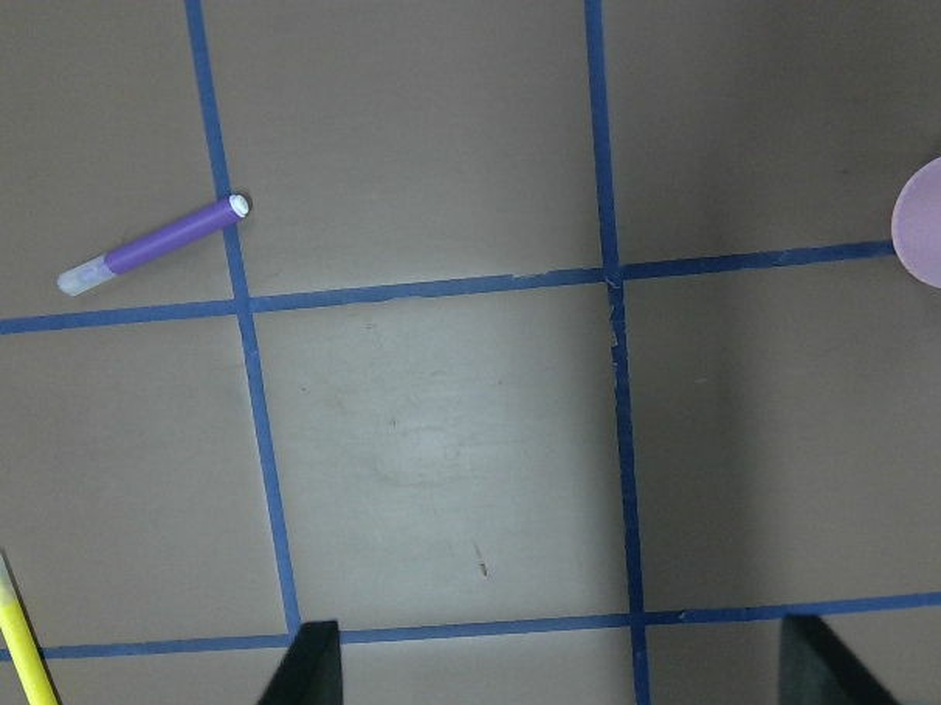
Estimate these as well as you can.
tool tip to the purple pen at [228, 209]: 37 centimetres
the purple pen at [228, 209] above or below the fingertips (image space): above
